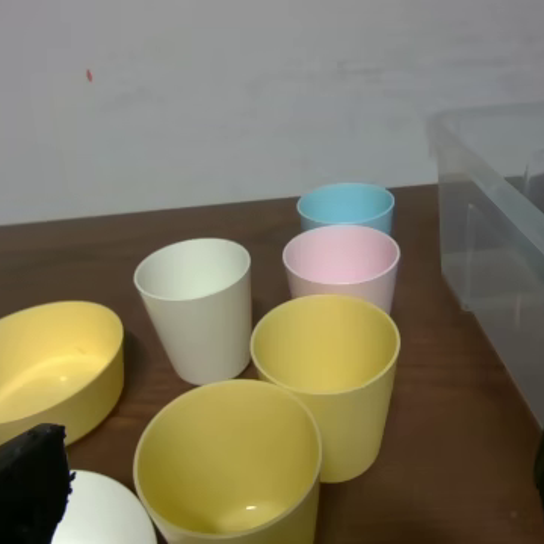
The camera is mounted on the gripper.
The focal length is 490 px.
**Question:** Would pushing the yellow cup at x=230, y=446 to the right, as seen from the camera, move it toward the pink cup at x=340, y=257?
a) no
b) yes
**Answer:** b

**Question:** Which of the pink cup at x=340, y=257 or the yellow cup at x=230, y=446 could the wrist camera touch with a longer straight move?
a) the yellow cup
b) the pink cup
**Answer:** b

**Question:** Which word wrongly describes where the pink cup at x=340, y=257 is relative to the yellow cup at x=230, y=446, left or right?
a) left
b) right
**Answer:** a

